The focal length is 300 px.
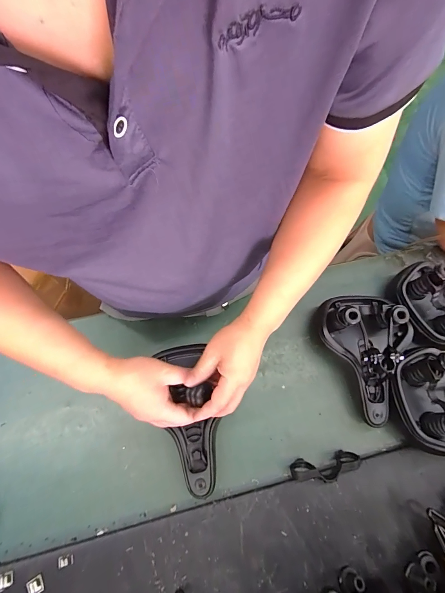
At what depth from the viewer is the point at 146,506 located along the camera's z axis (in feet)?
1.689

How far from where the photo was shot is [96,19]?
0.444 feet

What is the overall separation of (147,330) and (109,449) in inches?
9.15

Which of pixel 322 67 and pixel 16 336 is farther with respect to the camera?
pixel 16 336

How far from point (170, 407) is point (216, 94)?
36.5 centimetres

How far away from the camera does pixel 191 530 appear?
19.33 inches

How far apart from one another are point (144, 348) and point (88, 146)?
1.636ft

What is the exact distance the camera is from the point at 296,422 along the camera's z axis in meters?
0.582

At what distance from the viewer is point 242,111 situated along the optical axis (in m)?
0.190

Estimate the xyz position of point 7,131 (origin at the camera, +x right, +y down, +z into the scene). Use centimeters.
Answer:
(-11.2, -8.6, 15.4)

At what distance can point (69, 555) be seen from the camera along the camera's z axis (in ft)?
1.549

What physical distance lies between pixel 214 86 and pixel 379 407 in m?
0.588

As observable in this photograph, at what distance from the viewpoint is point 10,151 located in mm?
162

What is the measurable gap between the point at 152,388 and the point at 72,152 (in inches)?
12.00

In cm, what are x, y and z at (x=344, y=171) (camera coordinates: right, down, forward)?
(12.2, -12.4, 29.4)

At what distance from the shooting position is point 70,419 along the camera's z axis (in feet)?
1.855

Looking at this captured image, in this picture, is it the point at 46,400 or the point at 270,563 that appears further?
the point at 46,400

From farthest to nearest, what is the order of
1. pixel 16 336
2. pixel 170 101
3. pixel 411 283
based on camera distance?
pixel 411 283
pixel 16 336
pixel 170 101

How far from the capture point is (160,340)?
2.083 ft

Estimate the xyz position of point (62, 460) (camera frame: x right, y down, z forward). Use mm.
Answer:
(-291, 298, 537)

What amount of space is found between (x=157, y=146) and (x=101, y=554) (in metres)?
0.604

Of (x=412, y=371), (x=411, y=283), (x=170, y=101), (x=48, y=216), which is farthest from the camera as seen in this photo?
(x=411, y=283)

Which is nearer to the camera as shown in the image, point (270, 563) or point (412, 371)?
point (270, 563)
